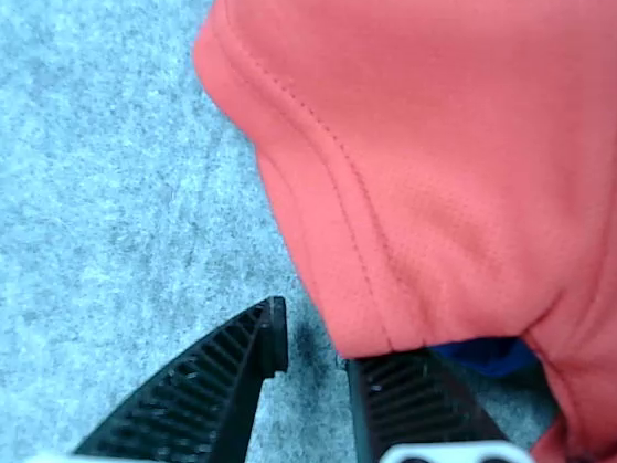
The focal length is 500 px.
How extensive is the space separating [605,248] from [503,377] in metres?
0.055

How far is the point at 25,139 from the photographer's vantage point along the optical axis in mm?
149

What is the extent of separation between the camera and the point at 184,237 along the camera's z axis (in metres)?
0.140

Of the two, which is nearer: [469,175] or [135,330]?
[469,175]

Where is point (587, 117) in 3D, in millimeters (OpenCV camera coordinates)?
(42, -17, 77)

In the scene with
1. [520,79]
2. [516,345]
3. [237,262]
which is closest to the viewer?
[520,79]

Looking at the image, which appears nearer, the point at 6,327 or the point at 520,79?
the point at 520,79

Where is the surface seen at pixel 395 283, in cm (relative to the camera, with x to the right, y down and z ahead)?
(1.5, 0.9, 8.9)

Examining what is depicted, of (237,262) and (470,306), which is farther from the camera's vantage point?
(237,262)

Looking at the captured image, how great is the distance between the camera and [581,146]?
0.256 feet

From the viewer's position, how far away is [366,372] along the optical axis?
0.094m

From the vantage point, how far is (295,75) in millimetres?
92

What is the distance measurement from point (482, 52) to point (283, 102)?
3.6 cm

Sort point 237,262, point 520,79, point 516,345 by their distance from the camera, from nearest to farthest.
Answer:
point 520,79 < point 516,345 < point 237,262

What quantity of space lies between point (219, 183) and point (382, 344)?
0.069 m

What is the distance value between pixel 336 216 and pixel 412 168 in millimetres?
16

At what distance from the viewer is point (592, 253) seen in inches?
3.14

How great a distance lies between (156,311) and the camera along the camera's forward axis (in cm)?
14.0

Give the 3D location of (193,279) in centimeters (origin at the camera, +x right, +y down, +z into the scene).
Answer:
(-3.2, 1.3, 13.9)

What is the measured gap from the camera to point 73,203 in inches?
5.74

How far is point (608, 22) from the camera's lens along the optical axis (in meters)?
0.073

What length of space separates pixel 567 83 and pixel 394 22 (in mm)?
28

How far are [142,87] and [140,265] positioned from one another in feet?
0.167
